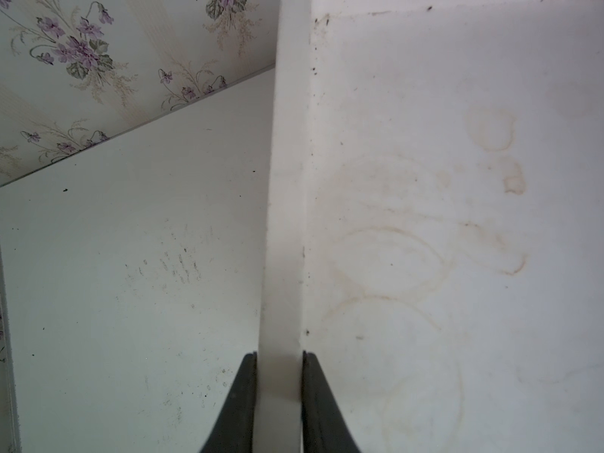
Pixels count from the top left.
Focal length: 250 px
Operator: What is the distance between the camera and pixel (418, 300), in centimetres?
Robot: 12.1 centimetres
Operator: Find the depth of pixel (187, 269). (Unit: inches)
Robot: 14.4 inches
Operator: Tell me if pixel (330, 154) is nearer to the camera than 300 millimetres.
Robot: yes
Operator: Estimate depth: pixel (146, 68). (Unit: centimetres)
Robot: 37.2 centimetres
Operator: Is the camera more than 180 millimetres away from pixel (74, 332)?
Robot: yes
